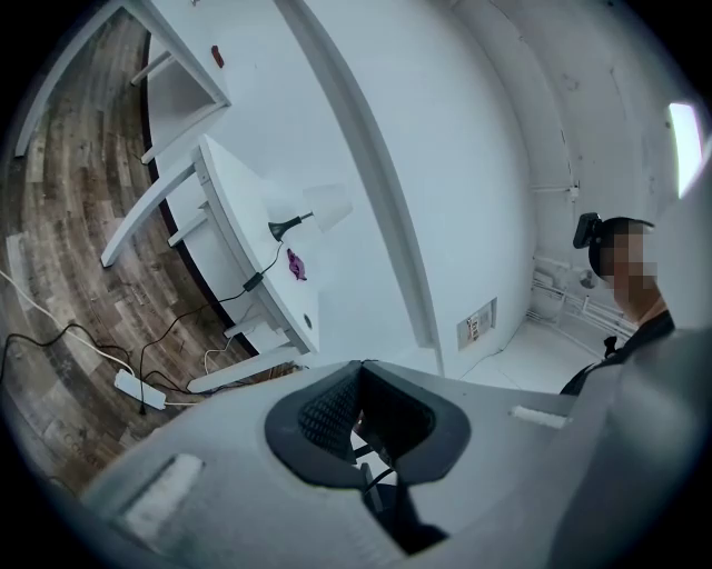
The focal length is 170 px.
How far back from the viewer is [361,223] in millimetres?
1033

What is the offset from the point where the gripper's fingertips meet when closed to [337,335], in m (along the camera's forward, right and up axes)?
(1.115, -0.159, -0.367)

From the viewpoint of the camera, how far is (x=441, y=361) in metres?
1.459

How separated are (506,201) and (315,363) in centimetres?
214.1

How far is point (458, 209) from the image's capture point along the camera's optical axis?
101.2cm

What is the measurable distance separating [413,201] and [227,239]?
3.067 feet

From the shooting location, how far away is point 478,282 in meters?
1.245

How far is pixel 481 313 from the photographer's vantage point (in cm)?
141.9

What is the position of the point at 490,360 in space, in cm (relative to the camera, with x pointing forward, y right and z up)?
(162.8, 161.2, -99.7)

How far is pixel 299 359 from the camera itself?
1.213 m

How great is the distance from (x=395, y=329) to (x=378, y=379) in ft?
4.377

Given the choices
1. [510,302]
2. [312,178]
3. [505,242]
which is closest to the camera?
[312,178]

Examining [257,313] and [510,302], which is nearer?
[257,313]

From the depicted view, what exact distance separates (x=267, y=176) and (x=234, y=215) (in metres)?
0.646

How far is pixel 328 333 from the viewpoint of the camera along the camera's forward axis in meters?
1.207

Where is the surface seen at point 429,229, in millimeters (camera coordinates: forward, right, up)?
(998, 456, 316)

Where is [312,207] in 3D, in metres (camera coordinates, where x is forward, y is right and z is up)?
(0.617, -0.178, 0.281)

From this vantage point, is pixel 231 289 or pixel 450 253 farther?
pixel 450 253

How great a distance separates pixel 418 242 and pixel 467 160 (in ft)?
2.438

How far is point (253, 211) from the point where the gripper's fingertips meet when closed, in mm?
635

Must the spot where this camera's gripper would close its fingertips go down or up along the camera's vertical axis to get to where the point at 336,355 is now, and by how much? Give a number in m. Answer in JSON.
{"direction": "down", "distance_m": 0.559}

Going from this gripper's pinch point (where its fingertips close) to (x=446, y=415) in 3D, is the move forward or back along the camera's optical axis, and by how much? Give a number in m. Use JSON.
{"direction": "back", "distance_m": 0.061}

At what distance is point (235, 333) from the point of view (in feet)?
3.200

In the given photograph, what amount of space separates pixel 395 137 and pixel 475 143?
2.313 feet

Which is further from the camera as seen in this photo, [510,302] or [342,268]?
[510,302]

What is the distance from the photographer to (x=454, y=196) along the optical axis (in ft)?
3.204

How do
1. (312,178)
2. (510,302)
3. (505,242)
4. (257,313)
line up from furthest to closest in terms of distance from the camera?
(510,302), (505,242), (257,313), (312,178)
